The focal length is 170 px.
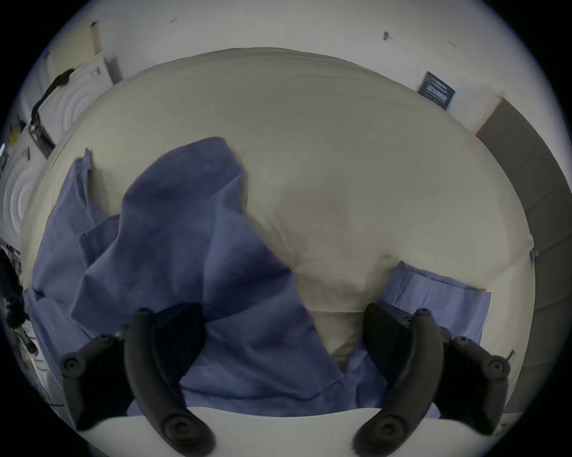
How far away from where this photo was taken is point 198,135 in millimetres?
106

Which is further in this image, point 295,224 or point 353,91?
point 353,91

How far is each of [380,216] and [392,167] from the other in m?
0.050

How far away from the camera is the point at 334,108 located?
133 millimetres

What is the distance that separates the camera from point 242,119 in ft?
0.379

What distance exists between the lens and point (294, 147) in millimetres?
106

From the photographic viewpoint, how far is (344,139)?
114mm

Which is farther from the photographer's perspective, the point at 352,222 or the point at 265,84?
the point at 265,84

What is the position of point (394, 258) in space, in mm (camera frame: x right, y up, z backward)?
(62, -17, -84)

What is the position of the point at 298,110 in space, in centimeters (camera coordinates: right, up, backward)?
(1.0, 10.4, -12.5)

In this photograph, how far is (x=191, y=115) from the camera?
0.384ft

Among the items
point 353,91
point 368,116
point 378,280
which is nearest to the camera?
point 378,280

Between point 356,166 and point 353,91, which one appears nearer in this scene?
point 356,166

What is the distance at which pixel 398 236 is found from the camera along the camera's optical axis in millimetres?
89

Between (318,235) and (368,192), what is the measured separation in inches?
1.82

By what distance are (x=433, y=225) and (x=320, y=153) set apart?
100mm

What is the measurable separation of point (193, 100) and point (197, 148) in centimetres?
11.3

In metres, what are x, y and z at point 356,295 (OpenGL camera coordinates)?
(0.038, -0.036, -0.082)

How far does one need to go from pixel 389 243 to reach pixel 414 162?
93 millimetres

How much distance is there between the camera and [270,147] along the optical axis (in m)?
0.105

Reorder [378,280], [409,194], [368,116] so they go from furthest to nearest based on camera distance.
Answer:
[368,116] > [409,194] > [378,280]

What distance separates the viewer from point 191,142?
0.103 meters
